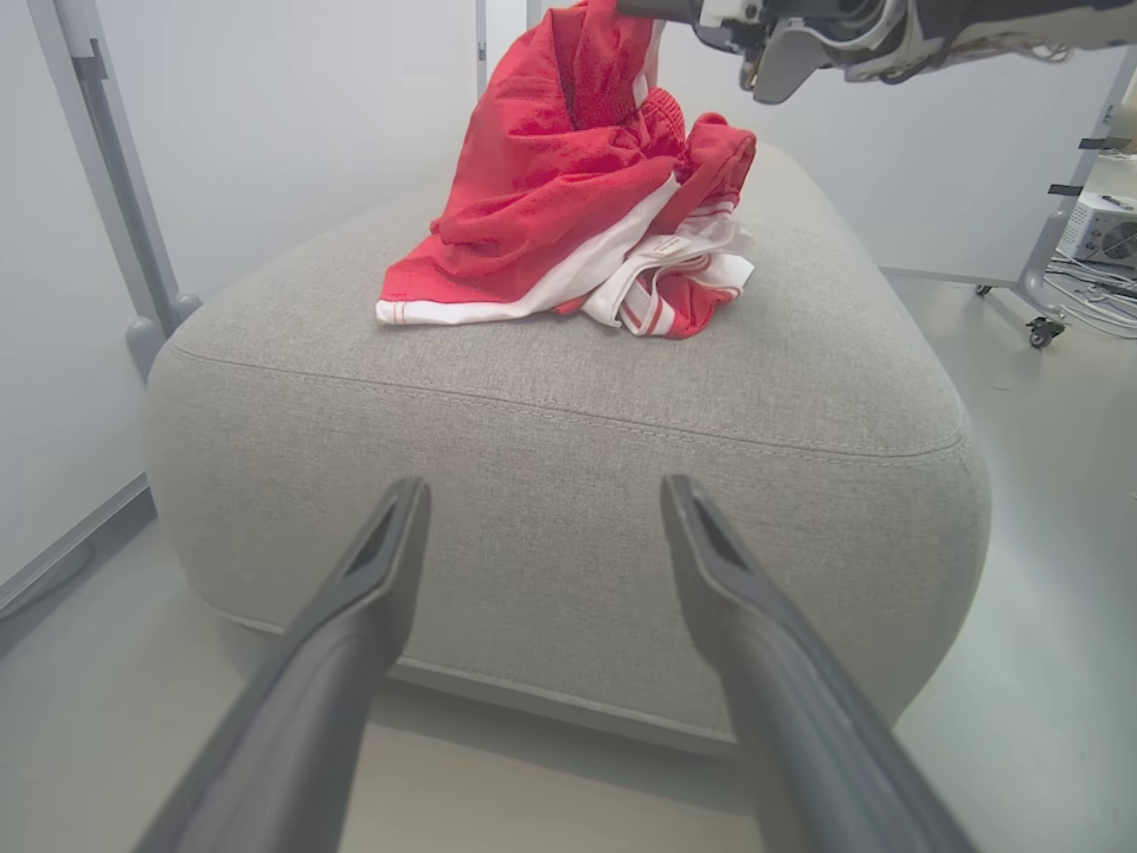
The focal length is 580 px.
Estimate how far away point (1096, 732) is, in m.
0.504
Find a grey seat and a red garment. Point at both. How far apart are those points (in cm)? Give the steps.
Grey seat: pixel (798, 406), depth ≈ 30.9 cm
Red garment: pixel (583, 175), depth ≈ 33.3 cm
Difference in the image plane ≈ 17.8 cm
Depth difference = 33.3 − 30.9 = 2.4 cm
Straight-line distance = √(difference in the image plane² + depth difference²) = √(17.8² + 2.4²) = 18.0 cm
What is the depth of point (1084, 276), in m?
1.534
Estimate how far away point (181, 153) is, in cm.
64.7
